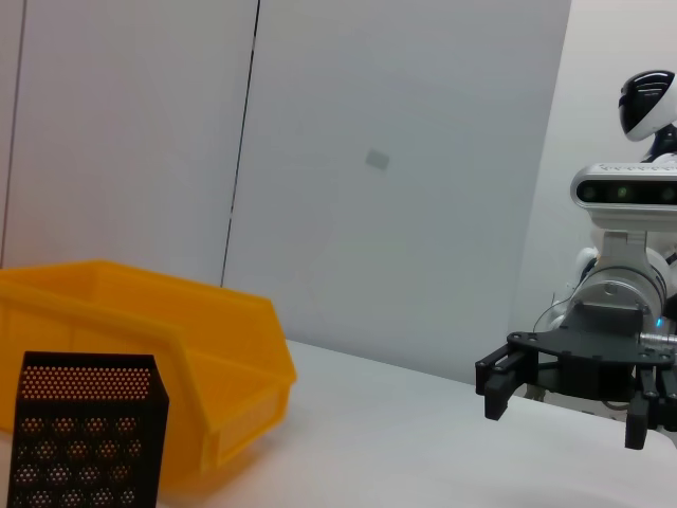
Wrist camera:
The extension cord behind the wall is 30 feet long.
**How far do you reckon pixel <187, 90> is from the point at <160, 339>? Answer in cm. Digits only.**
42.1

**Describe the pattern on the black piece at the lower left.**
It has bands of small holes across the top and separate clusters of small holes below.

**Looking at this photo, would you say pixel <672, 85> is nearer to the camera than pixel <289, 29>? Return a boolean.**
False

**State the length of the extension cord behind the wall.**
The extension cord is 30 feet long.

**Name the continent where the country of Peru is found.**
Peru is in South America.

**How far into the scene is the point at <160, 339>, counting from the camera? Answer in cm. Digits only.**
42.5

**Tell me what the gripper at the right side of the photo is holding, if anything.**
It isn't holding anything.

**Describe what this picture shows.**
A yellow-orange plastic bin sits on a white surface at the left behind a black perforated piece, with a robot arm carrying a black gripper at the right and pale wall panels behind.

